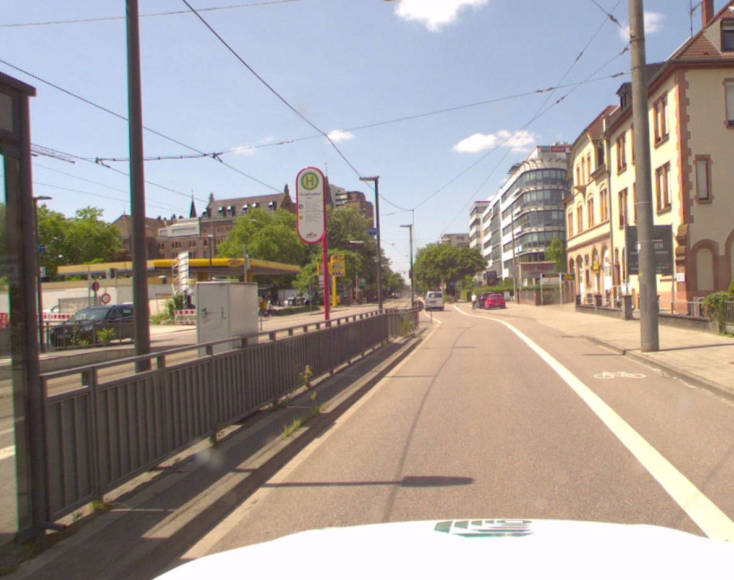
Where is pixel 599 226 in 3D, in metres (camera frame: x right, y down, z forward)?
(16.63, -4.43, 40.18)

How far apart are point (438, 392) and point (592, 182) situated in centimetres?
3761

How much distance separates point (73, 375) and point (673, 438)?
520cm

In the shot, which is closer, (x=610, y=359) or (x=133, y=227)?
(x=133, y=227)

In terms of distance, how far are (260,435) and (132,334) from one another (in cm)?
173

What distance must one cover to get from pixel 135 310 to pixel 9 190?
5.56ft

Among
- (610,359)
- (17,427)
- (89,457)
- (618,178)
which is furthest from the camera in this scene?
(618,178)

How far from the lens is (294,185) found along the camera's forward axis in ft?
37.3

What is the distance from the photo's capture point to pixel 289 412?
24.6ft

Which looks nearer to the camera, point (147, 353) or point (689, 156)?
point (147, 353)

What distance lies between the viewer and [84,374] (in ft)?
14.3

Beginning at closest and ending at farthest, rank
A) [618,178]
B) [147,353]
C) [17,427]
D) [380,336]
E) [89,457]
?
[17,427] < [89,457] < [147,353] < [380,336] < [618,178]

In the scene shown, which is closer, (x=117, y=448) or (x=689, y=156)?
(x=117, y=448)

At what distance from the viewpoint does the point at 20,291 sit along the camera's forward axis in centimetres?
379

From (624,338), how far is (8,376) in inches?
595

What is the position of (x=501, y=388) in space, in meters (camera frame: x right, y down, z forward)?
(2.16, 1.52, 9.11)

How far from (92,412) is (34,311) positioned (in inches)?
34.8

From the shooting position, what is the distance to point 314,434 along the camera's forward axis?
6.61 m

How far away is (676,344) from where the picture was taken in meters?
13.2

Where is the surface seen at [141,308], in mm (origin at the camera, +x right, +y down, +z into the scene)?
(-1733, 147, 5243)

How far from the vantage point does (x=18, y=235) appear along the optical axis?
378 centimetres

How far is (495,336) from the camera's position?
20128 millimetres

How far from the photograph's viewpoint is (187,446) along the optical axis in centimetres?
554
